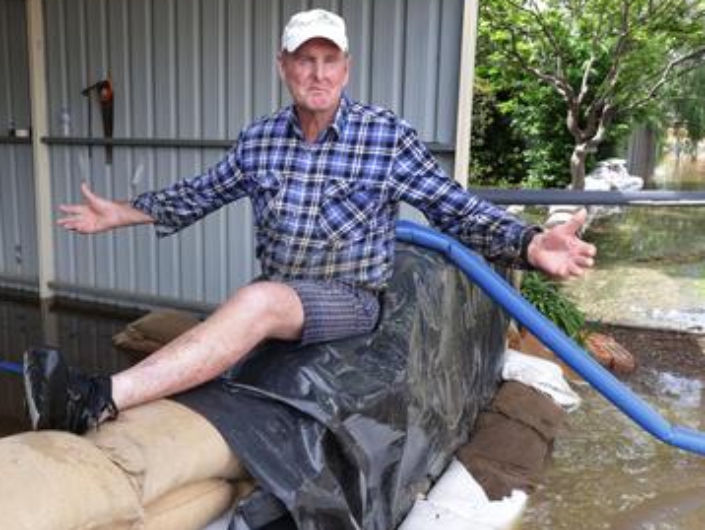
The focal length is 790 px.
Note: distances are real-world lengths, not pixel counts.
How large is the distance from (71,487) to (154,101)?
471 cm

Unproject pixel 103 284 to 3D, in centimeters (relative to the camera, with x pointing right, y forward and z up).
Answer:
(-204, 626, -16)

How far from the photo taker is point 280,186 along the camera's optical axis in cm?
274

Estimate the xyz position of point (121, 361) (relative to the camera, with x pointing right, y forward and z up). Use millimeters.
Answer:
(-1456, 4806, -607)

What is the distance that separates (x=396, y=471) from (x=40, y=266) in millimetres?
4774

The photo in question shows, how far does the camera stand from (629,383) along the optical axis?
4948 millimetres

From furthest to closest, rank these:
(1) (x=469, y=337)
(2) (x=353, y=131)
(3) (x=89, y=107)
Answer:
(3) (x=89, y=107) > (1) (x=469, y=337) > (2) (x=353, y=131)

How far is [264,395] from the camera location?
2129 mm

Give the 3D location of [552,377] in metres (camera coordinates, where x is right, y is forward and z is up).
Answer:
(1.11, 4.61, -0.64)

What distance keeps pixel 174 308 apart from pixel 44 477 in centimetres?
450

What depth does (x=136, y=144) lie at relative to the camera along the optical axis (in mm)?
5859

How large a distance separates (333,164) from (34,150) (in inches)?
171

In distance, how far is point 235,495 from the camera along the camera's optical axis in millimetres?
2052

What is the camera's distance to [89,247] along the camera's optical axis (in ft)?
20.5

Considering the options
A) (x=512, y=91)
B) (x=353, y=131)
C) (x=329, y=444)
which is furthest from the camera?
(x=512, y=91)

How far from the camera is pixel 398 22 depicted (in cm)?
505

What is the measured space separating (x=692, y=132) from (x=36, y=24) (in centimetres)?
1915

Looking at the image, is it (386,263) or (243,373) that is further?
(386,263)

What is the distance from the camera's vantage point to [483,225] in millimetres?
2870

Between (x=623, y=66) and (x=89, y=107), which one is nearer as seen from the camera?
(x=89, y=107)

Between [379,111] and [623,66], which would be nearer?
[379,111]

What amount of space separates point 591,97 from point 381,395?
1250 cm

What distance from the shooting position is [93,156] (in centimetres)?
608
